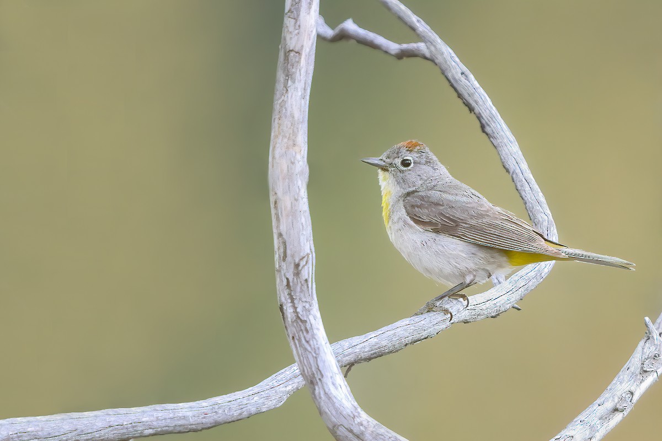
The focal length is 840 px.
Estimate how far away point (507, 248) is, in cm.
29.3
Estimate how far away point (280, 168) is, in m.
0.222
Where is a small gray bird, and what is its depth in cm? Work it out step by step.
Location: (457, 225)
Endpoints: (361, 160), (631, 269)
Apparent size = √((631 − 361)² + (269 − 160)²) = 291 px
Real size ≈ 10.6 cm
Distance from the camera = focal length × real size / apparent size = 840 × 10.6 / 291 = 30.6 cm
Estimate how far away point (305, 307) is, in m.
0.226
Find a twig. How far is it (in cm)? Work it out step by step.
Location: (370, 39)
Endpoints: (317, 26), (428, 55)
Apparent size = √((428 − 317)² + (55 − 26)²) = 115 px
Real size ≈ 4.6 cm
Distance from the camera = focal length × real size / apparent size = 840 × 4.6 / 115 = 33.6 cm
